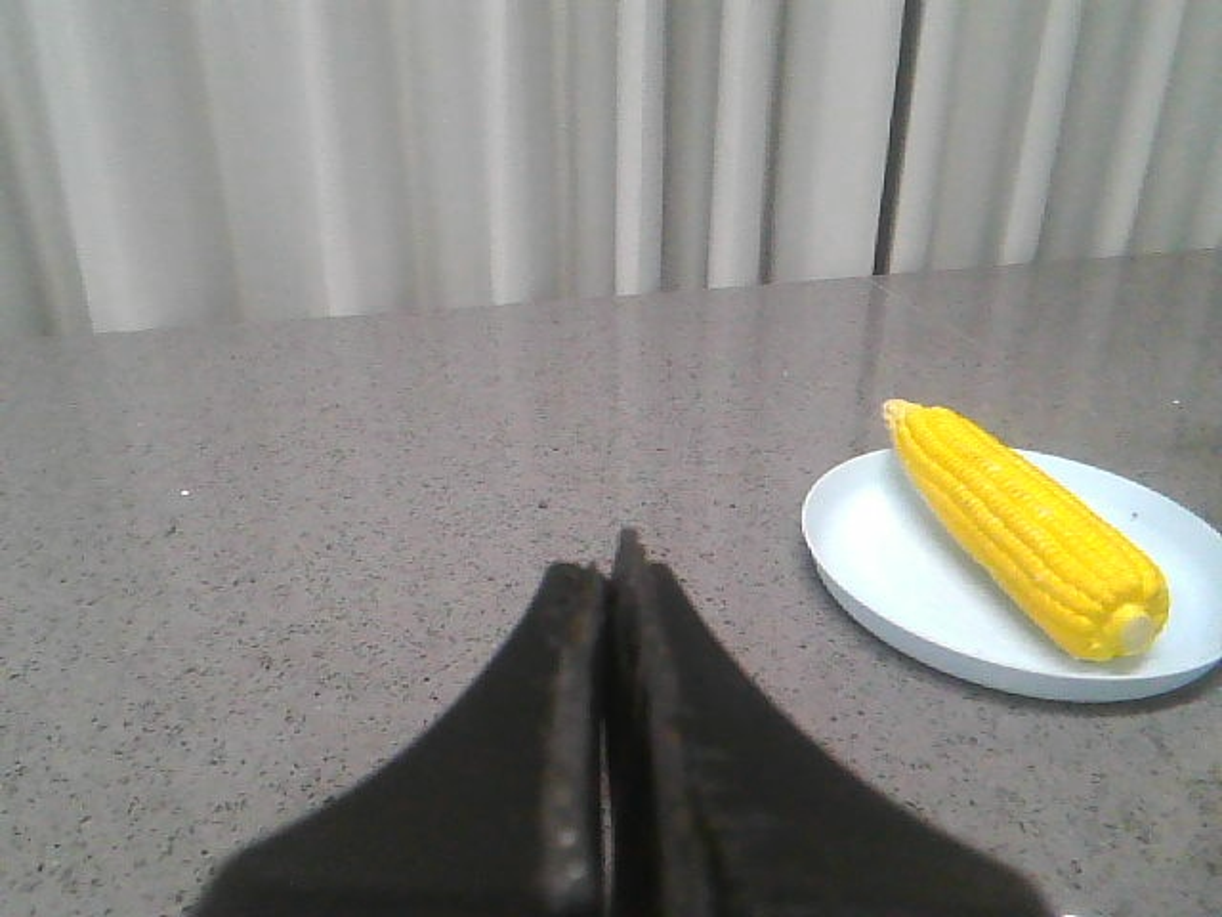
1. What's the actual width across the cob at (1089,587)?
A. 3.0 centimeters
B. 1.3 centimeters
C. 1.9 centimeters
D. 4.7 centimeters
D
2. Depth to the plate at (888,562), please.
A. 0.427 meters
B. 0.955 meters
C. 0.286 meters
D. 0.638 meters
A
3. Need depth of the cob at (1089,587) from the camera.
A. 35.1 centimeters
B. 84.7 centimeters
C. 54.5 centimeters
A
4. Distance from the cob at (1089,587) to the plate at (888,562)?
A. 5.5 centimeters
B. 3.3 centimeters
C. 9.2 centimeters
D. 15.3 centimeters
C
